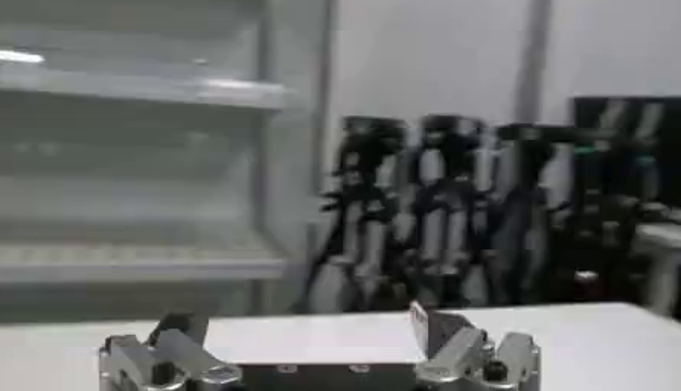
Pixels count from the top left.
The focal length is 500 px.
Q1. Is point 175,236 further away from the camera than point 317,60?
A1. Yes.

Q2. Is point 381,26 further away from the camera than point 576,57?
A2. No.

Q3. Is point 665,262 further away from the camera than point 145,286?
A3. Yes.

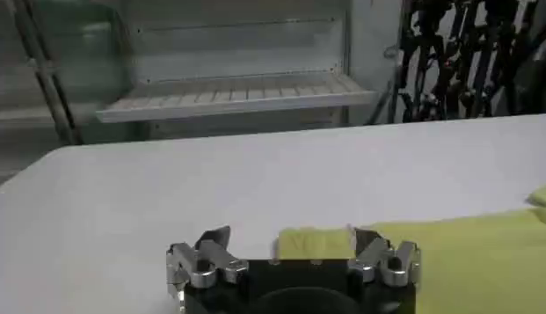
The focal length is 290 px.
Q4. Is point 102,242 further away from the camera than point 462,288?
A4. Yes.

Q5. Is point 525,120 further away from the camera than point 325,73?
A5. No.

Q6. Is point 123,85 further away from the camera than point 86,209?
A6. Yes.

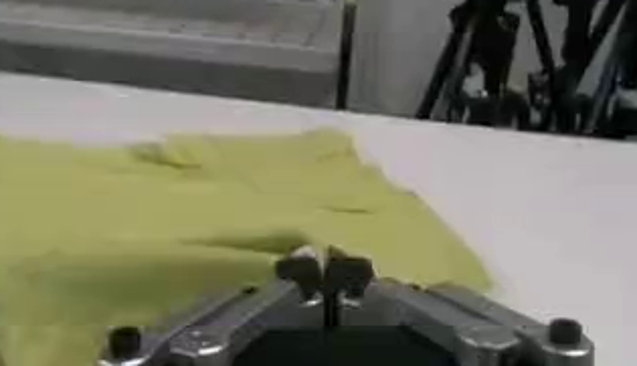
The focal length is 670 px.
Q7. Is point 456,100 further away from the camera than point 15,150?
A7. Yes.

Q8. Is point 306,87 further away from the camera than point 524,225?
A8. Yes.

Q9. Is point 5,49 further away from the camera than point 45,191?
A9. Yes.

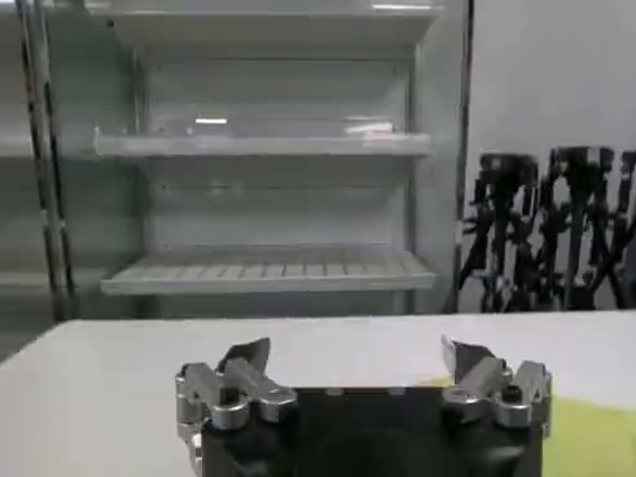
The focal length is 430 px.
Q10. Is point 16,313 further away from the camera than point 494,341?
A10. Yes.

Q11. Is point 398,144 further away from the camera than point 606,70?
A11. No.

